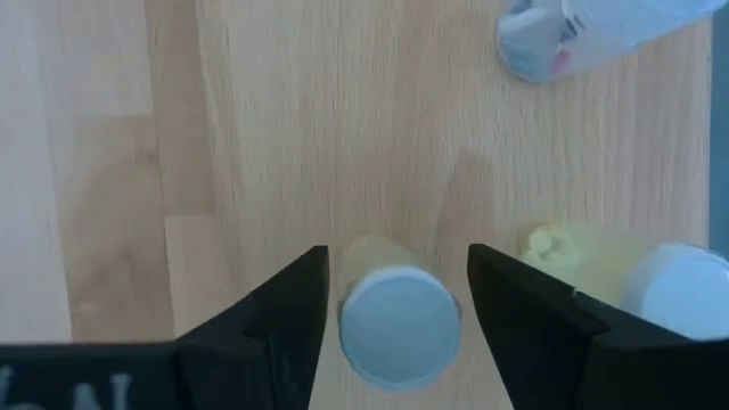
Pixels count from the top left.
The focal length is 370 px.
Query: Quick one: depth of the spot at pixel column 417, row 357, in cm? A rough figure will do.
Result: 8cm
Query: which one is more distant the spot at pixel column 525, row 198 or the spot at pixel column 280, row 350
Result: The spot at pixel column 525, row 198
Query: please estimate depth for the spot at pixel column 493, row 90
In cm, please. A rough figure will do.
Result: 14cm
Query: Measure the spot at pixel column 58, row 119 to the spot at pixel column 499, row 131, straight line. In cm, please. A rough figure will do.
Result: 20cm
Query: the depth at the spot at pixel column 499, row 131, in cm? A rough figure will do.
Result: 14cm
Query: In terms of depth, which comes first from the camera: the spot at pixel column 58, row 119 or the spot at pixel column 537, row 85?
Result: The spot at pixel column 537, row 85
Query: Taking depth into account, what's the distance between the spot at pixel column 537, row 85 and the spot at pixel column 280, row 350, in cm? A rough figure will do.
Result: 13cm
